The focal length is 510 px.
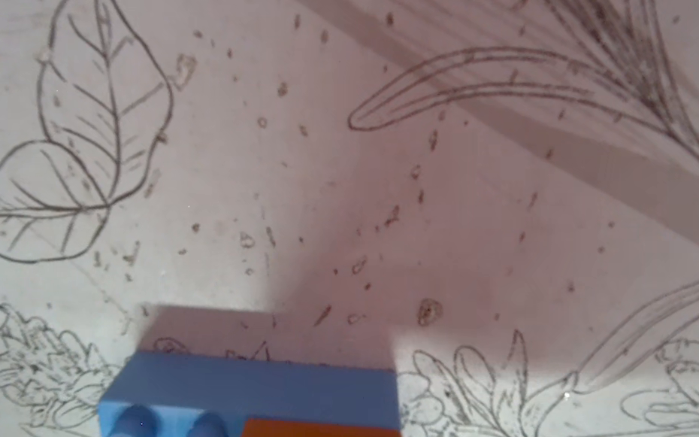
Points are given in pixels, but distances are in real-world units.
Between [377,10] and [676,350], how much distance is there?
0.307 ft

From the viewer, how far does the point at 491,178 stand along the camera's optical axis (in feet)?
0.347

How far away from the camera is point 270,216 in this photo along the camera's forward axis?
11.0cm

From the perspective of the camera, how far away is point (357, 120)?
103mm

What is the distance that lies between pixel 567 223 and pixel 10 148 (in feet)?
0.394

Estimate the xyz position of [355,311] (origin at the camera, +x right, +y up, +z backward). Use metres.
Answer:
(0.001, -0.020, -0.115)

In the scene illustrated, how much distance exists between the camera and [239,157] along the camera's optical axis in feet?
0.349

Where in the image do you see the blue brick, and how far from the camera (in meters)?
(235, 388), 0.109 meters

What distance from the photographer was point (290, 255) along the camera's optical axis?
112 mm

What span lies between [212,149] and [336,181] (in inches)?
1.06

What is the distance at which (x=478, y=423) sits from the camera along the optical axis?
12.2 cm

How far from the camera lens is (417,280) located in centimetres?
11.3

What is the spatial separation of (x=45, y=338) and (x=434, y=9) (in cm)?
11.4

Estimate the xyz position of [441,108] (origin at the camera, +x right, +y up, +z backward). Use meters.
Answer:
(0.018, 0.020, -0.102)

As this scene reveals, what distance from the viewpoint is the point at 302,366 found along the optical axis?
119 mm
